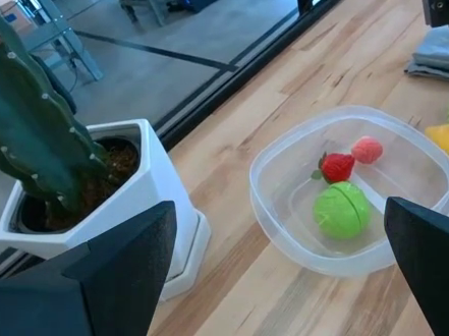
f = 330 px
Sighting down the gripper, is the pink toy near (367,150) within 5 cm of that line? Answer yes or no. No.
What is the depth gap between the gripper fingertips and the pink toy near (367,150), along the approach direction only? 24.3 cm.
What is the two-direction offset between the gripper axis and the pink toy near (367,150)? Right: 11.8 cm / down: 6.1 cm.
